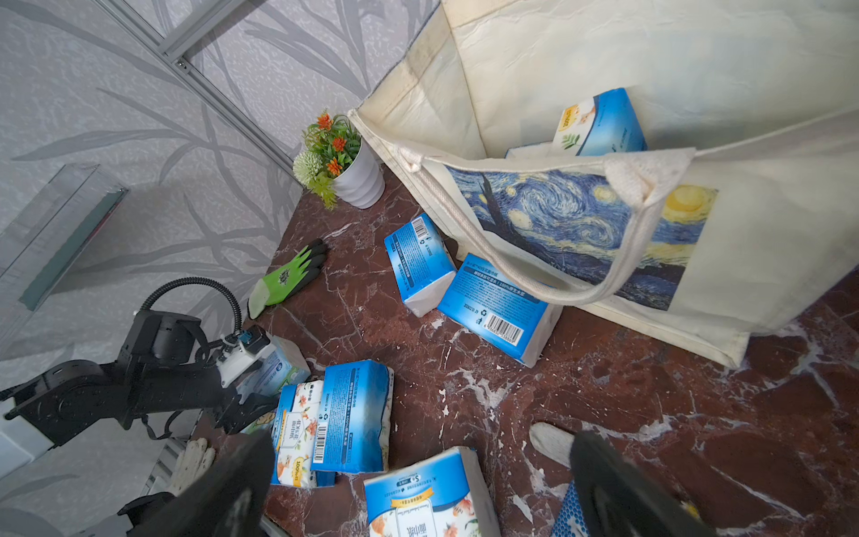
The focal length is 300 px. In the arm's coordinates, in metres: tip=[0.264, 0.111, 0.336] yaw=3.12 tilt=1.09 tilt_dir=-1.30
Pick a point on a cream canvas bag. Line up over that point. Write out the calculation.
Cream canvas bag: at (744, 261)
Spot straight below the gripper: (561, 465)
Offset right in the picture ≈ 0.164 m
Offset up in the picture ≈ 0.111 m
Picture right, in the arm's axes = (cos(yaw), sin(yaw)) = (cos(3.12), sin(3.12)) = (-1.000, 0.022)
Picture up, in the arm's axes = (-sin(yaw), cos(yaw)) = (-0.022, -1.000)
Move = offset right · picture right + offset up · picture up = 0.164 · (-1.000, 0.022) + 0.111 · (-0.022, -1.000) = (-0.166, -0.107) m
Target = tip + move = (0.264, 0.111) + (-0.166, -0.107) = (0.098, 0.004) m
Distance to move = √((-0.166)² + (-0.107)²) = 0.197 m
Already lined up (within 0.02 m)? 0.197 ≥ 0.02, so no
